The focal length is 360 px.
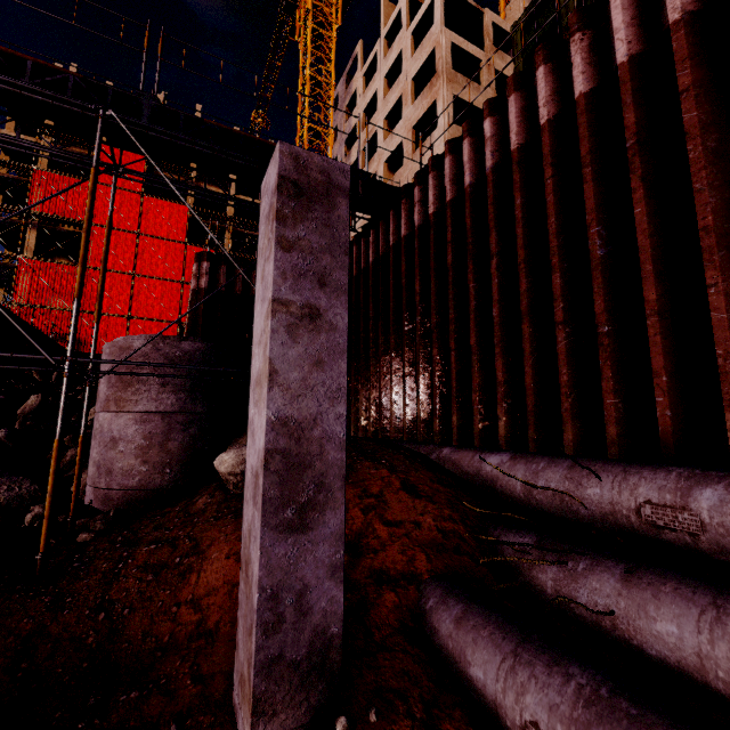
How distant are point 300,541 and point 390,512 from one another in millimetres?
1964

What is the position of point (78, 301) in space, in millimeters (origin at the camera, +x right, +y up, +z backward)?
(-4068, 898, -5176)

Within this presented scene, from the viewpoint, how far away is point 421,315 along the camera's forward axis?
7293 mm

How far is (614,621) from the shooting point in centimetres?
260

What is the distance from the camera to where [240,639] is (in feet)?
8.54

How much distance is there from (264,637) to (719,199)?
16.8ft

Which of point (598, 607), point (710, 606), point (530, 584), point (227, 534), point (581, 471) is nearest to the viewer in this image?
point (710, 606)

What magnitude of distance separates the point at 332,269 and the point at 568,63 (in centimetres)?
484

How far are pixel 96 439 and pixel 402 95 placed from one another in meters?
31.7

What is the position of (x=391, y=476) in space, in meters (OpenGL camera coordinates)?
(0.36, -1.49, -4.90)

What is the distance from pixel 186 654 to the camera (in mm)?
3402

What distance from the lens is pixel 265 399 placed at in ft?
8.15

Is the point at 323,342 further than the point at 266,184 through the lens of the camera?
No

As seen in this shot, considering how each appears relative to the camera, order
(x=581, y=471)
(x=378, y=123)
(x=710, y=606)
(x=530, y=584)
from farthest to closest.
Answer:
1. (x=378, y=123)
2. (x=581, y=471)
3. (x=530, y=584)
4. (x=710, y=606)

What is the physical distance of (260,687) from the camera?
2225 millimetres

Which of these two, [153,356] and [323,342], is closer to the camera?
[323,342]

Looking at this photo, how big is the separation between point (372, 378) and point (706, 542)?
6.71 metres

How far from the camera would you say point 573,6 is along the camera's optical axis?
6.00 meters

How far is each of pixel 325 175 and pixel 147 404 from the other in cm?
643

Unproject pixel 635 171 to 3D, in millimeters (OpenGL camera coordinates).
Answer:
(2914, 2079, -3926)

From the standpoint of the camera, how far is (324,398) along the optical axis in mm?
2662

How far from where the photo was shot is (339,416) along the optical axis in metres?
2.70
